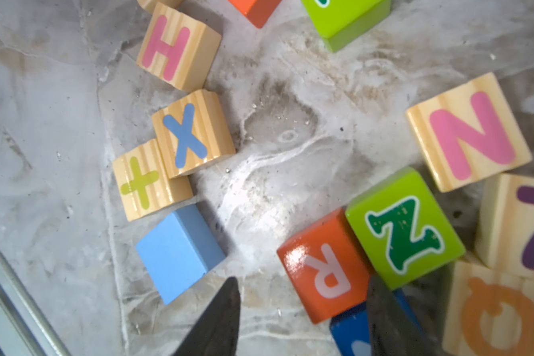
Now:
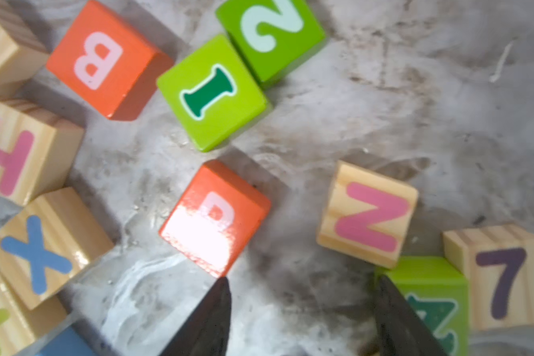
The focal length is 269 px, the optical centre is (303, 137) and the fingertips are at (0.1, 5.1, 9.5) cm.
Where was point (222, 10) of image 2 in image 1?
out of view
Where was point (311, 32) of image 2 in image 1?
out of view
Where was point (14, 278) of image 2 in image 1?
[165, 150]
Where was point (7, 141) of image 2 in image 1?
[171, 37]
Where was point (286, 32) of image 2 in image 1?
out of view
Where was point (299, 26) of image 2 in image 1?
out of view
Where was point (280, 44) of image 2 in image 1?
out of view
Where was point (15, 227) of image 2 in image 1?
[176, 109]
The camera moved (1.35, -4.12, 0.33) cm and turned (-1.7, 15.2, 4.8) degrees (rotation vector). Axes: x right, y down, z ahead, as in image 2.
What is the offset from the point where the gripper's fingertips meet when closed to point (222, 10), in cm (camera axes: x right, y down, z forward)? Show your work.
In image 1: out of view, so can't triangulate
Estimated depth ~ 9.5 cm
Right of the camera ~ -2.8 cm
Down from the camera ~ -4.2 cm
From the fingertips = (right, down, depth) - fingertips = (-2.8, -4.2, 9.5) - (0.1, 5.1, 9.5) = (-2.9, -9.3, 0.0) cm
Is that point where the fingertips would close? no
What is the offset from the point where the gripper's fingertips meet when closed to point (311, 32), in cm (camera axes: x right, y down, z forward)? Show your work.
In image 1: out of view, so can't triangulate
Estimated depth ~ 9.5 cm
Right of the camera ~ 0.3 cm
Down from the camera ~ -3.5 cm
From the fingertips = (right, down, depth) - fingertips = (0.3, -3.5, 9.5) - (0.1, 5.1, 9.5) = (0.2, -8.6, 0.0) cm
Is that point where the fingertips would close? no
